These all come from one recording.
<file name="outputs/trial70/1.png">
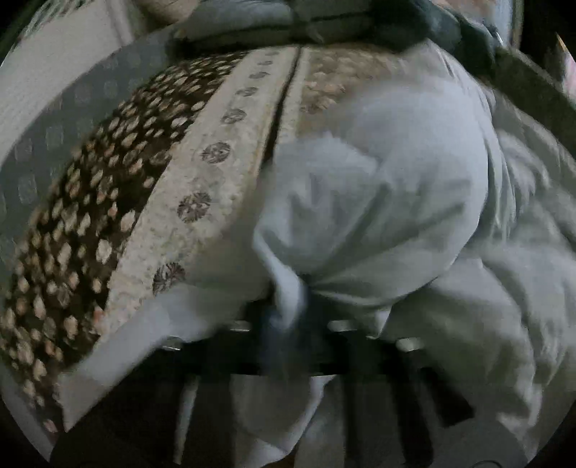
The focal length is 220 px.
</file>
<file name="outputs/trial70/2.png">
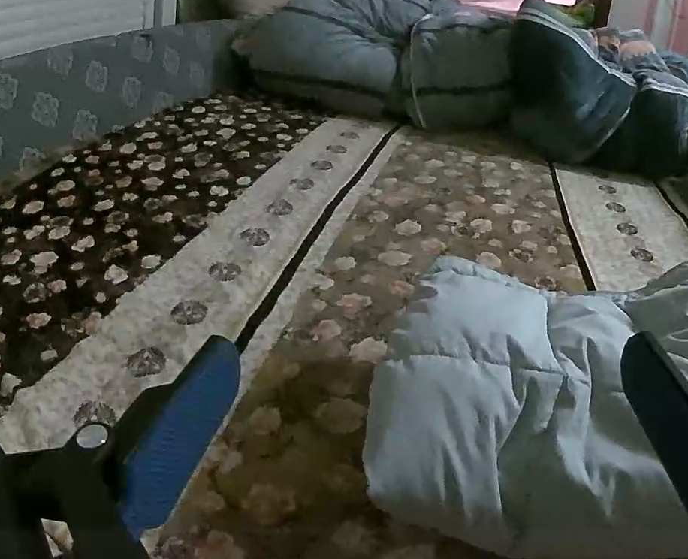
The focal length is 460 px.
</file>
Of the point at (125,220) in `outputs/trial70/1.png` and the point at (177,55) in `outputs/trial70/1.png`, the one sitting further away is the point at (177,55) in `outputs/trial70/1.png`.
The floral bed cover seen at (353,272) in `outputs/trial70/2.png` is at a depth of 0.616m.
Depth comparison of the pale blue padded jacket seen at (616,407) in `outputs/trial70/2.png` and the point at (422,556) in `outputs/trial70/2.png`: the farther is the point at (422,556) in `outputs/trial70/2.png`.
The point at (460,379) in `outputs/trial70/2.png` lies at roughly 0.215m from the camera.
